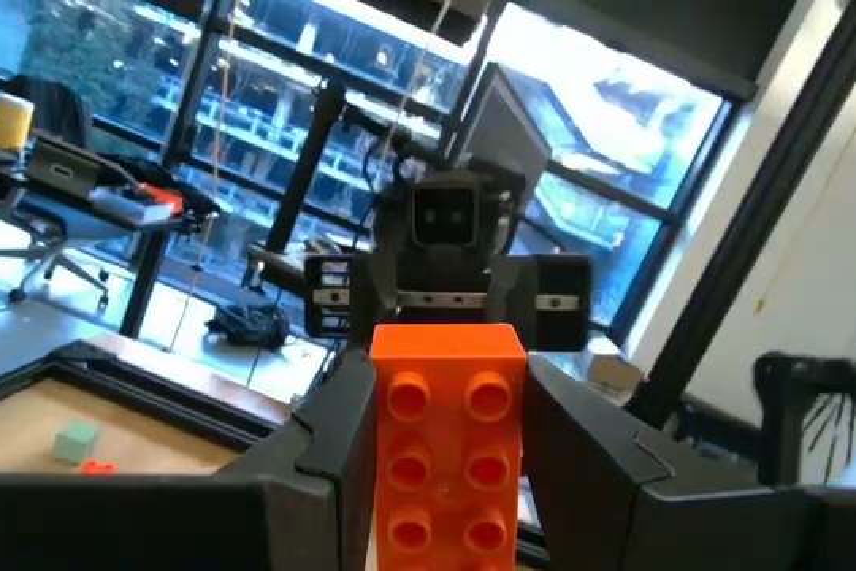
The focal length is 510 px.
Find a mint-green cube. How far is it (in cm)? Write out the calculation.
Pixel: (78, 436)
Edges: (68, 460), (82, 422)
Size in the image = √((82 - 68)² + (460 - 422)²) = 40 px
Physical size ≈ 4.1 cm
Distance = focal length × physical size / size in the image = 510 × 4.1 / 40 = 52.3 cm
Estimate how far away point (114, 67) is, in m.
3.395
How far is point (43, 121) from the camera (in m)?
2.750
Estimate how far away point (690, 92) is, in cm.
344.9
